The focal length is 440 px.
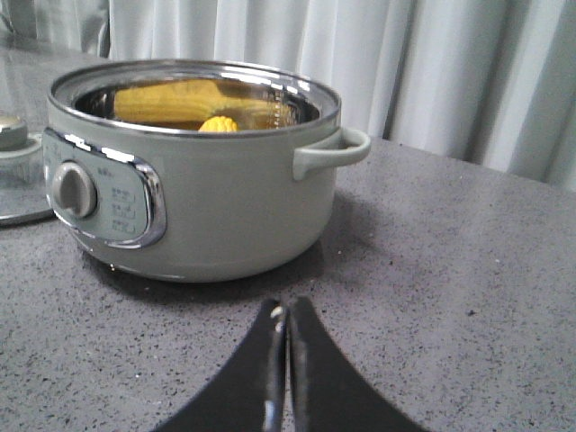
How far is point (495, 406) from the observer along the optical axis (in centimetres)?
27.8

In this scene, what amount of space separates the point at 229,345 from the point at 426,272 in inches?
7.67

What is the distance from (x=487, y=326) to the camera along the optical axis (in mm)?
343

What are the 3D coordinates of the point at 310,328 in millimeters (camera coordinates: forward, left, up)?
(93, -4, -26)

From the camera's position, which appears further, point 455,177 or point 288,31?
point 288,31

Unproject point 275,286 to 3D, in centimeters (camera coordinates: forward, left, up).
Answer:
(36.0, 1.3, -6.6)

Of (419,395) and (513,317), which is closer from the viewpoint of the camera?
(419,395)

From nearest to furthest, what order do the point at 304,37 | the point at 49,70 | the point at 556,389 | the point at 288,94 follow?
1. the point at 556,389
2. the point at 288,94
3. the point at 304,37
4. the point at 49,70

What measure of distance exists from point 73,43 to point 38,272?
36.33 inches

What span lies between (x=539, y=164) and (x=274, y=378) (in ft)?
2.208

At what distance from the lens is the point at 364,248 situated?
42.3 centimetres

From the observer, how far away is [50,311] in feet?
1.029

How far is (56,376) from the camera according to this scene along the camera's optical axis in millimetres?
268

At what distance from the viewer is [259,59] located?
0.833 m

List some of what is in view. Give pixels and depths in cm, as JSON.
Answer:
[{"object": "ribbed yellow corn", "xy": [217, 123], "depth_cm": 45.2}, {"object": "lidless sage-green pot", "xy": [224, 207], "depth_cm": 29.7}]

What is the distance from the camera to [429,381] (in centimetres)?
29.1

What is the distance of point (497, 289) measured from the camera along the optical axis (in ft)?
1.272

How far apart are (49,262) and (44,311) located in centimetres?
6.1
